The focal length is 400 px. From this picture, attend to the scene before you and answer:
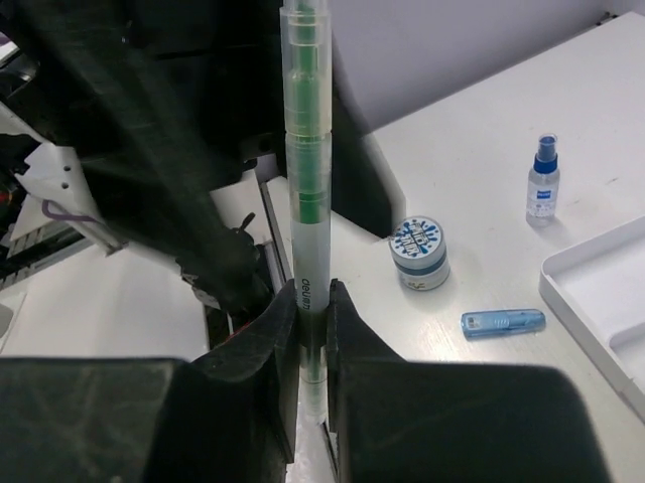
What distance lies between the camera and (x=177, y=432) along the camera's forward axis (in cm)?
3.2

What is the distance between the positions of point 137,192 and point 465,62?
0.73 metres

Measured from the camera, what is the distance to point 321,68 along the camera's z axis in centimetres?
7.9

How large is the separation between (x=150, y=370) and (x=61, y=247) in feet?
3.14

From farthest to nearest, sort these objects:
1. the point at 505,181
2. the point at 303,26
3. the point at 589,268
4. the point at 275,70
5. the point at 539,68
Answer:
the point at 539,68 → the point at 505,181 → the point at 589,268 → the point at 275,70 → the point at 303,26

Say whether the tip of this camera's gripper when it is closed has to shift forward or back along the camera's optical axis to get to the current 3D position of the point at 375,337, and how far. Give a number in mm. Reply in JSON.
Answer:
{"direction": "back", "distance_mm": 58}

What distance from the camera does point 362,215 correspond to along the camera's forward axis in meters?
0.12

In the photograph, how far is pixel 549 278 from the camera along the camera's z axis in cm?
40.2

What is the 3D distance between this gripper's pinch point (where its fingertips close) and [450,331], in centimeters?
34.0

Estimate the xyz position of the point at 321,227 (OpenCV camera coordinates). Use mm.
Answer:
(-2, -3, 98)

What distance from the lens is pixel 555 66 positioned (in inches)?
25.51

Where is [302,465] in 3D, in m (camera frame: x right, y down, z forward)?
(-0.008, 0.060, 0.104)

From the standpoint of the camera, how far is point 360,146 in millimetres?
115

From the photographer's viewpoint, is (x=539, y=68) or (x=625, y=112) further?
(x=539, y=68)

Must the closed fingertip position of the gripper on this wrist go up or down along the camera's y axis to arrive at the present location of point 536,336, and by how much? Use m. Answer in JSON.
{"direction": "down", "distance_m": 0.084}

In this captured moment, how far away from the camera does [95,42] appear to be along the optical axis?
0.329 ft

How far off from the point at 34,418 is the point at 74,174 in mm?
468

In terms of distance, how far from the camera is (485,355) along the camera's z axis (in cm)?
41.9

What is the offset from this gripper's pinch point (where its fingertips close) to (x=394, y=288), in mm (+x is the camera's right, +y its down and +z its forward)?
(86, 44, 354)

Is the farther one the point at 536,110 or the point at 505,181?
the point at 536,110

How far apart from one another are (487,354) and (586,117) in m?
0.39

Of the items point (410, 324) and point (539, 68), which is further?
point (539, 68)

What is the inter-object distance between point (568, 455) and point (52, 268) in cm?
94.3

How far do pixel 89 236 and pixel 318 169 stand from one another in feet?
2.52

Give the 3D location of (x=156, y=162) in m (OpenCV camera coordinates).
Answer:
(-0.043, -0.019, 0.098)

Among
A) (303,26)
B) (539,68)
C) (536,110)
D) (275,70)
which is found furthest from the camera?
(539,68)

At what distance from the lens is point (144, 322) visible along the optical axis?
0.61 meters
